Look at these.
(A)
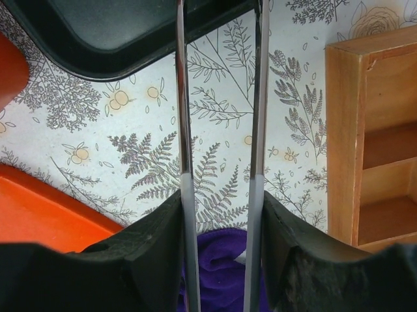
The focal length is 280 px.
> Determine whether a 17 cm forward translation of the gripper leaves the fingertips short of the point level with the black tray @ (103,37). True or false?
False.
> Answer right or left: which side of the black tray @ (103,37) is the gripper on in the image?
Right.
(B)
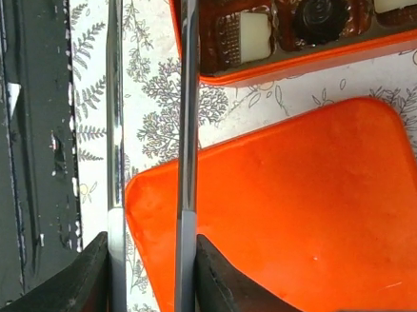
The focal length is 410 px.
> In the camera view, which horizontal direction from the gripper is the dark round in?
Right.
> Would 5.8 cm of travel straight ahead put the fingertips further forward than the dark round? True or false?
False.
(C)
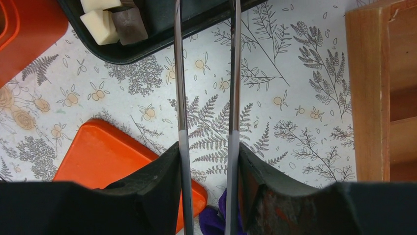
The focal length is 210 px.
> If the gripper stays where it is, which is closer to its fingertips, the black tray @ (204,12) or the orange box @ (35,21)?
The black tray.
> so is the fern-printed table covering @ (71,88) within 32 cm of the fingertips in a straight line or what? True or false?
True.
